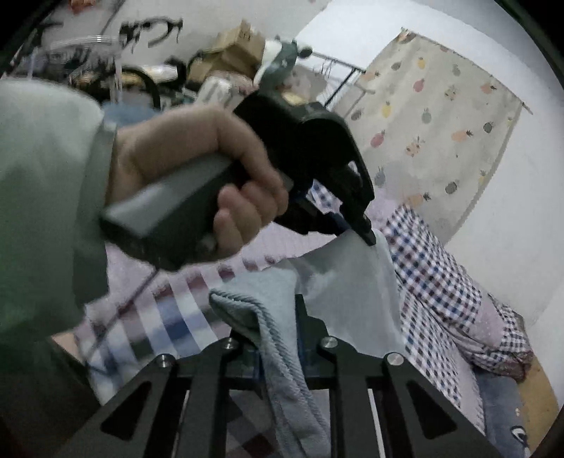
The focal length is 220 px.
Is the point at 263,412 farther from the camera than the point at 362,85?

Nope

Is the point at 299,83 farther from the camera than the point at 410,172?

Yep

Is the point at 200,372 farther from the camera than the point at 155,279?

Nope

What is the distance between the point at 200,372 and the point at 410,172, measured point to point (cm)?

144.2

Estimate, in the real 3D scene, the distance from the point at 299,83 to the point at 187,350. In cm, please.

173.4

Report the depth value at the point at 187,350. In cm, please.

17.0

